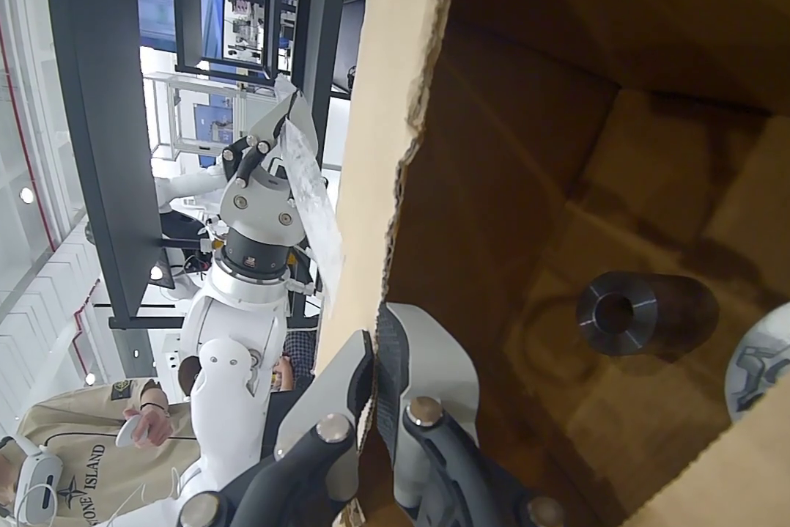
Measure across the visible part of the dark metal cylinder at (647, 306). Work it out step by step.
Real size ~ 3.4 cm
Edges: (646, 353), (648, 273)
Size in the image = sqrt((648 - 646)**2 + (353 - 273)**2) = 80 px
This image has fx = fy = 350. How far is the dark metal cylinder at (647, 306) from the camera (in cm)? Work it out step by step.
Depth = focal length * real size / size in the image = 350 * 3.4 / 80 = 14.9 cm
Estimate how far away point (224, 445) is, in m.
0.359
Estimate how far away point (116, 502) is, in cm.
78.3
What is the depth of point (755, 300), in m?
0.140
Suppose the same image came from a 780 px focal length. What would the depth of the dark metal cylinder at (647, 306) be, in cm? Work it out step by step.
Depth = focal length * real size / size in the image = 780 * 3.4 / 80 = 33.1 cm
